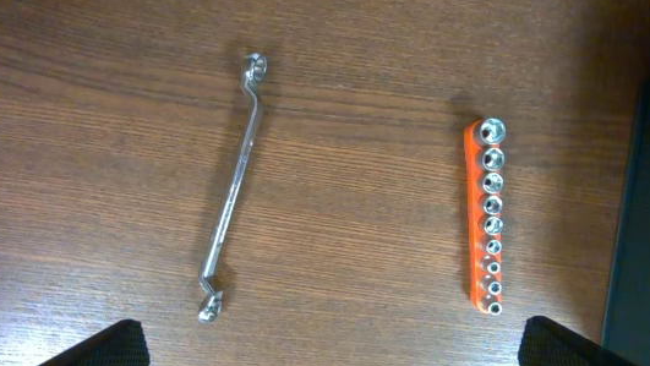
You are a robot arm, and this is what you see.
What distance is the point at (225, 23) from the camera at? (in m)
The camera is 0.248m from the point at (225, 23).

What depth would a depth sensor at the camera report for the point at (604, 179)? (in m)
Approximately 0.255m.

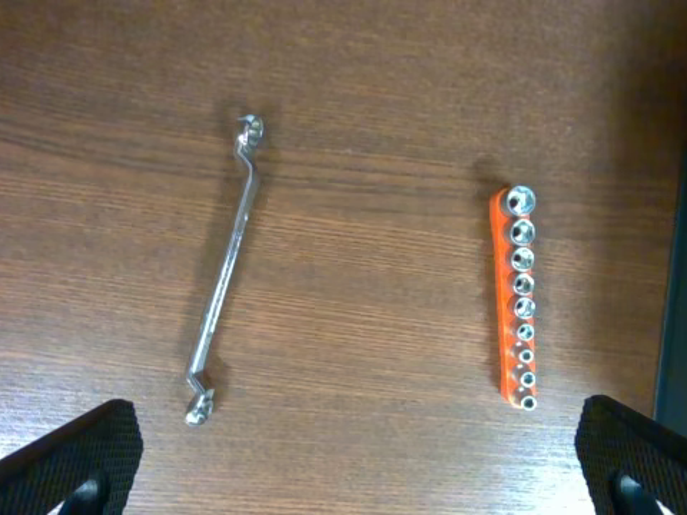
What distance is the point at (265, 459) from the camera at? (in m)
The camera is 0.258m from the point at (265, 459).

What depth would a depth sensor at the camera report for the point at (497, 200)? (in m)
Approximately 0.249m.

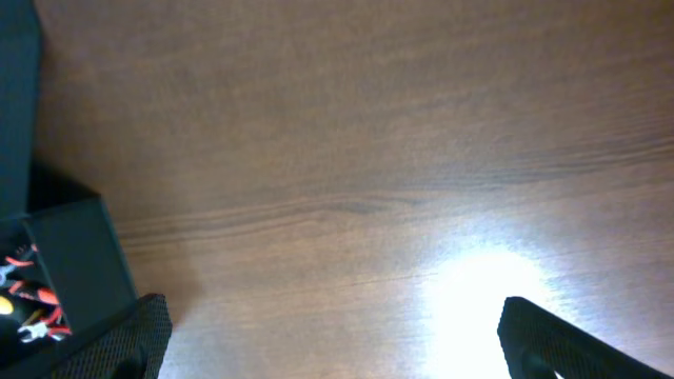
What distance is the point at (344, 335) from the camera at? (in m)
The camera is 0.364m from the point at (344, 335).

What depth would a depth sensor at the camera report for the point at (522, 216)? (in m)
Approximately 0.329m.

